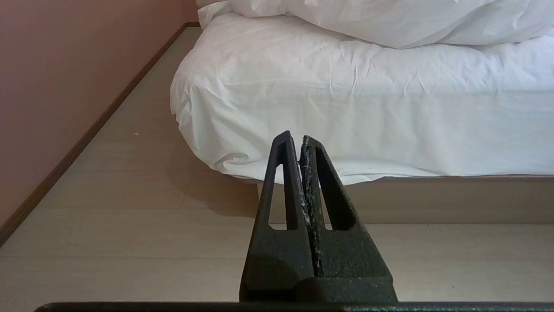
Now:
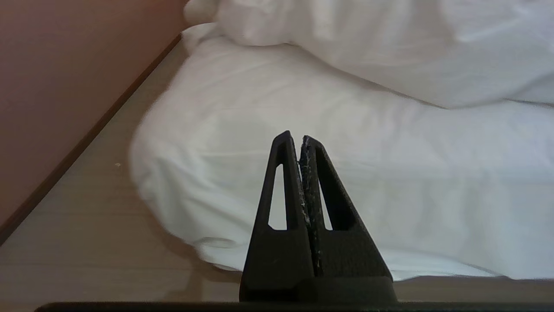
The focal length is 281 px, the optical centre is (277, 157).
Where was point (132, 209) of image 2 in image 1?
[153, 167]
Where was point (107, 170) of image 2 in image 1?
[128, 138]
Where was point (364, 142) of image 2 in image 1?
[340, 71]
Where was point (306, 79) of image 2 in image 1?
[299, 36]
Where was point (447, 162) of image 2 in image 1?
[396, 82]
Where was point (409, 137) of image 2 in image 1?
[371, 67]
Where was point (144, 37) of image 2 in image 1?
[151, 26]
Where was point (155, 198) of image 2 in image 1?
[190, 122]
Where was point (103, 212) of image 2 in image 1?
[128, 170]
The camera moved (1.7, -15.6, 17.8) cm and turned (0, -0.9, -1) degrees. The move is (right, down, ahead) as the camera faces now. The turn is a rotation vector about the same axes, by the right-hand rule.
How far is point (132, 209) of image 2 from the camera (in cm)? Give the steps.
Match in image 1: (153, 167)
Lens distortion: small
Corrected for the turn = (153, 167) rotated by (0, 0.9, 1) degrees = (158, 165)
Disparity in y = 165 - 209 = -44 px
Pixels from centre = 165 - 157 = 8 px
Depth = (focal length * move down - pixels from centre * move ahead) / disparity = (281 * (-15.6) - 8 * 17.8) / (-44) = (-4383.6 - 142.4) / (-44) = -4526 / (-44) = 102.9 cm
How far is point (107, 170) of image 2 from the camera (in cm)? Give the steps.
Match in image 1: (128, 138)
Lens distortion: small
Corrected for the turn = (128, 138) rotated by (0, 0.9, 1) degrees = (134, 136)
Disparity in y = 136 - 170 = -34 px
Pixels from centre = 136 - 157 = -21 px
Depth = (focal length * move down - pixels from centre * move ahead) / disparity = (281 * (-15.6) - (-21) * 17.8) / (-34) = (-4383.6 - (-373.8)) / (-34) = -4009.8 / (-34) = 117.9 cm
